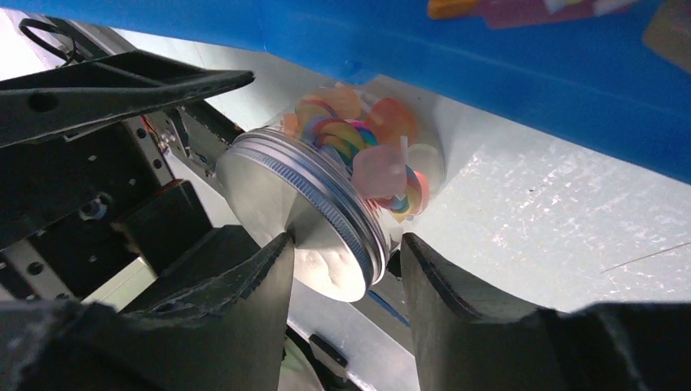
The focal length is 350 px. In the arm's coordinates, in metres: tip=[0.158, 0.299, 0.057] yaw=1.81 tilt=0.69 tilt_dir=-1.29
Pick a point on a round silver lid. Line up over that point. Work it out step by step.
Round silver lid: pixel (288, 195)
Where the gripper would land: (346, 238)
Error right in the picture ~ -0.012 m
Error up in the picture ~ 0.036 m
Picture right, in the arm's axes = (cos(yaw), sin(yaw)) = (cos(1.81), sin(1.81)) = (-0.237, 0.972)
Picture up, in the arm's axes = (-sin(yaw), cos(yaw)) = (-0.972, -0.237)
Move = error right * picture right + error up * picture up = -0.012 * (-0.237, 0.972) + 0.036 * (-0.972, -0.237) = (-0.032, -0.020) m
New position = tip + move = (0.158, 0.299) + (-0.032, -0.020) = (0.126, 0.279) m
Distance to move = sqrt((-0.032)**2 + (-0.020)**2) = 0.038 m
Lined up to begin with (within 0.02 m)? 0.038 >= 0.02, so no
